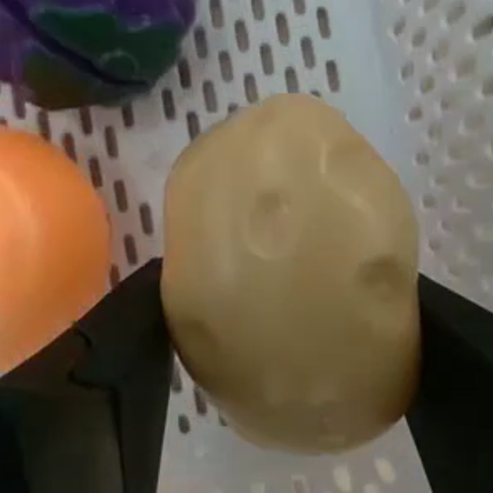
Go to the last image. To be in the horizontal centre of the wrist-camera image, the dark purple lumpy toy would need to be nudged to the right.
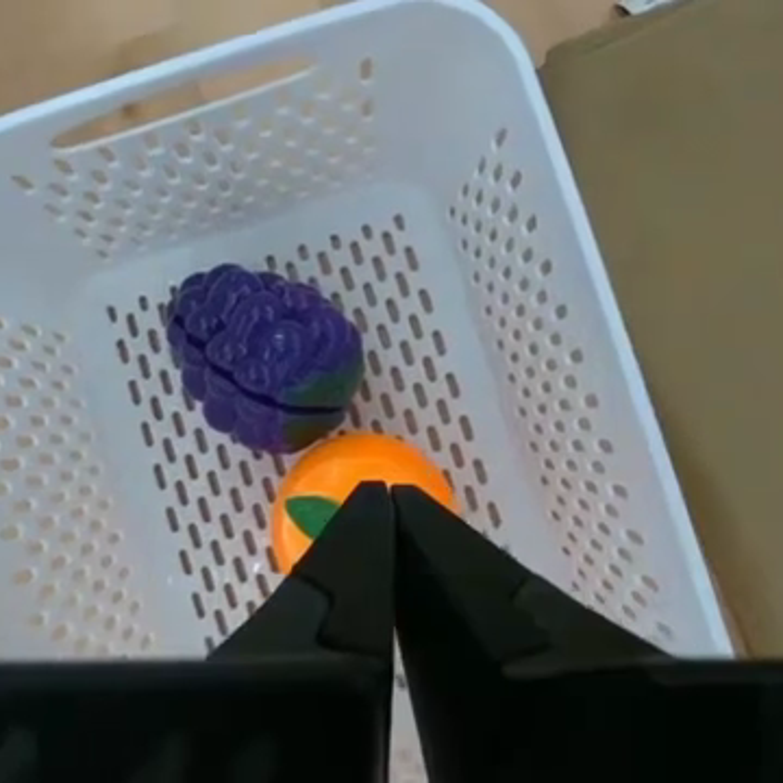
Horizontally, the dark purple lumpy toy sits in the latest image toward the left.
